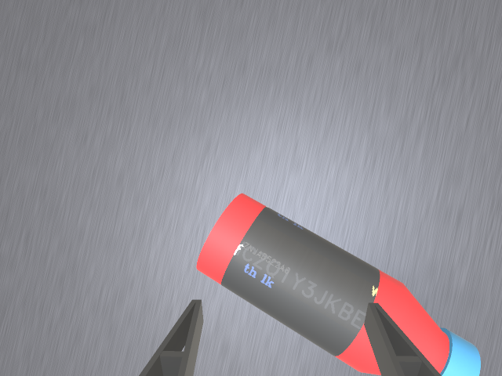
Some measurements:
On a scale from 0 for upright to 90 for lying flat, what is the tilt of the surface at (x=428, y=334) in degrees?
47

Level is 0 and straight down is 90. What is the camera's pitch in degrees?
79

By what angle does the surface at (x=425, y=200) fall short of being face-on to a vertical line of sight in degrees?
0

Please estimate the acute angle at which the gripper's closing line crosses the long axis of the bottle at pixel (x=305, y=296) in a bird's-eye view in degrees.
29

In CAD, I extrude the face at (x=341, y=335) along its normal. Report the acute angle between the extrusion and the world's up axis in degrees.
20

